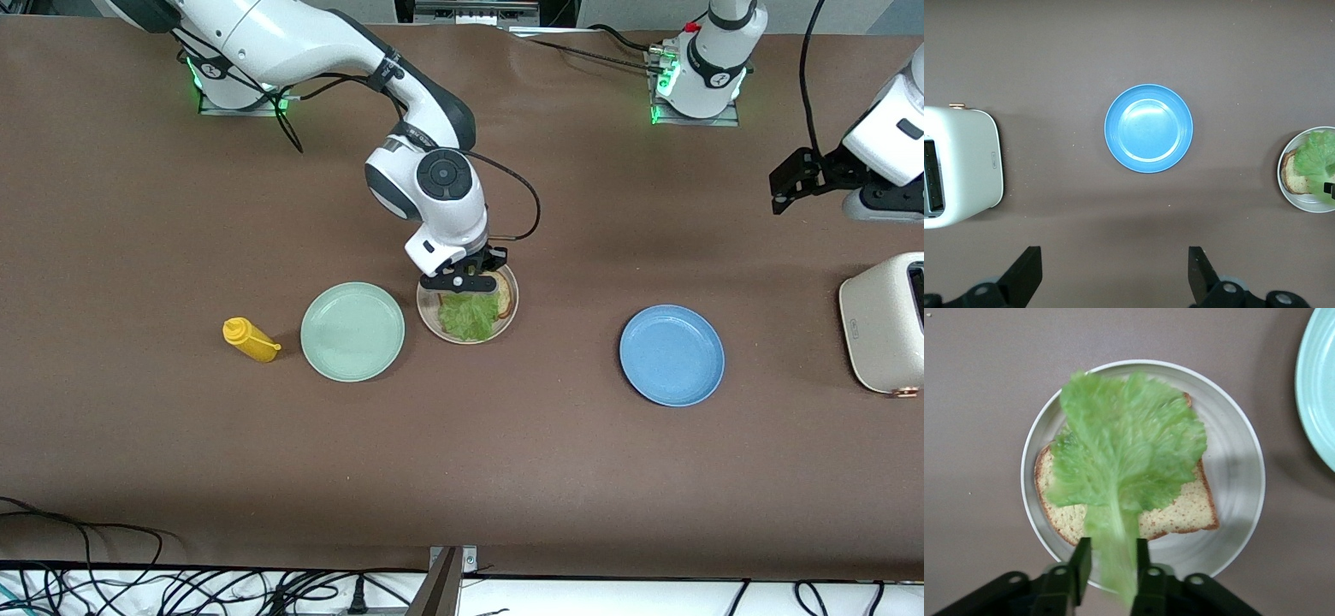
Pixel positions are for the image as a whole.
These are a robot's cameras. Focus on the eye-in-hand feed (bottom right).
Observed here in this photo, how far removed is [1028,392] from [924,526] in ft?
0.602

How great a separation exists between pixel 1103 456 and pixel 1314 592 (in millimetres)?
233

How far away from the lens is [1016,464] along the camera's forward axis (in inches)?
9.35

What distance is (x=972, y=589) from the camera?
0.268 m

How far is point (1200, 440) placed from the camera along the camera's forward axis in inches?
7.24

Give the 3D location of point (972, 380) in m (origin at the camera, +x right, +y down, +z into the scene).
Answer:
(-0.148, -0.077, 0.229)

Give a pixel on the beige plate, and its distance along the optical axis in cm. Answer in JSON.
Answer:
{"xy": [1232, 475], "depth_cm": 21.0}

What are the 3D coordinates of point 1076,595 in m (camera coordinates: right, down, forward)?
(-0.027, 0.066, 0.124)

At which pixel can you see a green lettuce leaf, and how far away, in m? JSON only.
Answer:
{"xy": [1124, 456], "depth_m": 0.179}

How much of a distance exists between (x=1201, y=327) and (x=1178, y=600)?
0.649 feet

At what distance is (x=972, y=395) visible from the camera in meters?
0.231

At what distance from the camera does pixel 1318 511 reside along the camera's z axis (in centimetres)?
21.4

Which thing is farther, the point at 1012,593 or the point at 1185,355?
the point at 1185,355

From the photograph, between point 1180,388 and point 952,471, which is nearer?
point 1180,388

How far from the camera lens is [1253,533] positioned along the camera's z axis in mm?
226

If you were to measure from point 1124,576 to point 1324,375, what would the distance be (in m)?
0.211

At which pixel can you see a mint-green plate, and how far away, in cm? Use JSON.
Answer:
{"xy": [1319, 392], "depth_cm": 18.8}

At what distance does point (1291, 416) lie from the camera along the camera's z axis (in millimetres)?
202

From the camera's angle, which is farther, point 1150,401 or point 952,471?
point 952,471

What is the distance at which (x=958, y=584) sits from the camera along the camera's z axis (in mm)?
268
